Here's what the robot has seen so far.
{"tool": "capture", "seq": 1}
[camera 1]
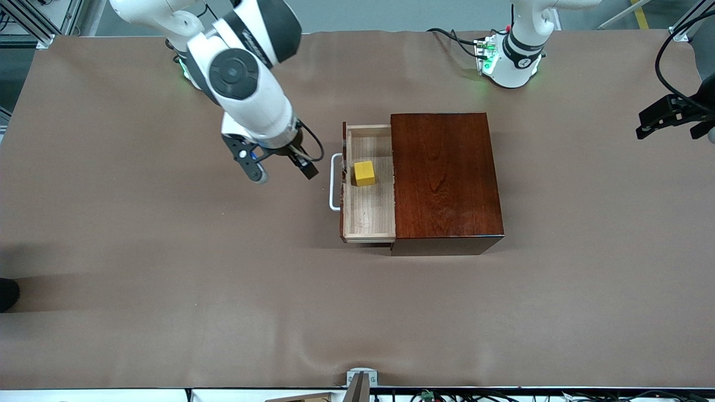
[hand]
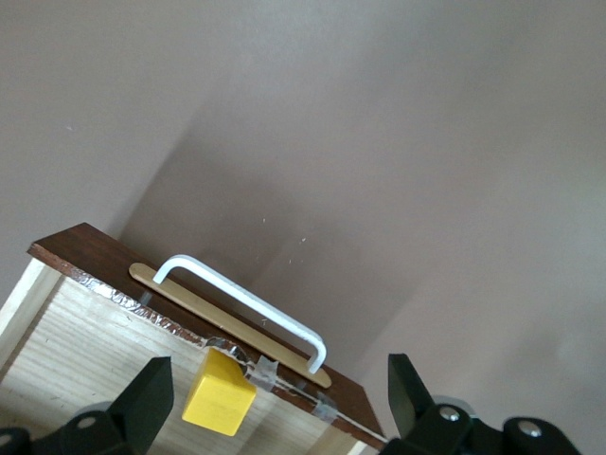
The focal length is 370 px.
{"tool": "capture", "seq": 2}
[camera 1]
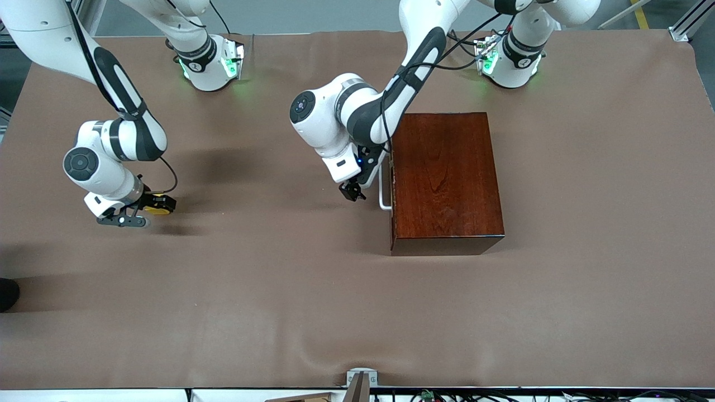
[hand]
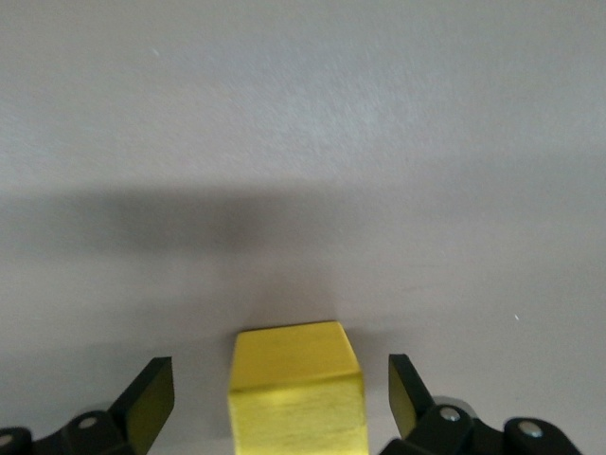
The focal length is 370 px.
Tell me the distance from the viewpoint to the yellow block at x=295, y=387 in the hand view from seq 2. 0.130 meters
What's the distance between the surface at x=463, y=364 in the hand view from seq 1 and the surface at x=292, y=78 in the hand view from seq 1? 0.454 meters
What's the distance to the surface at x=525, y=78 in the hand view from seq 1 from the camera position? 0.430 meters
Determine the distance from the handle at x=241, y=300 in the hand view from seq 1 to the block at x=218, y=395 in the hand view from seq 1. 0.082 meters
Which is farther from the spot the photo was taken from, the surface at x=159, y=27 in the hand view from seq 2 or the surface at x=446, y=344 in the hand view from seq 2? the surface at x=446, y=344 in the hand view from seq 2
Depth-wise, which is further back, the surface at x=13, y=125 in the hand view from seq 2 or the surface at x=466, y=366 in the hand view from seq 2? the surface at x=466, y=366 in the hand view from seq 2
